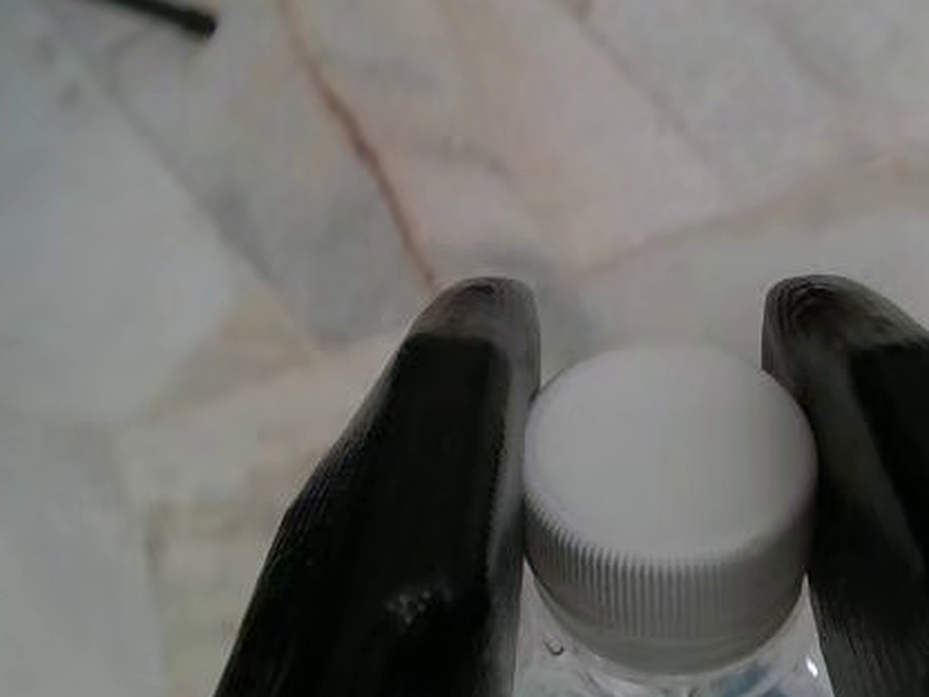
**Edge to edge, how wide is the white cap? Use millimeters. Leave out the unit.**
24

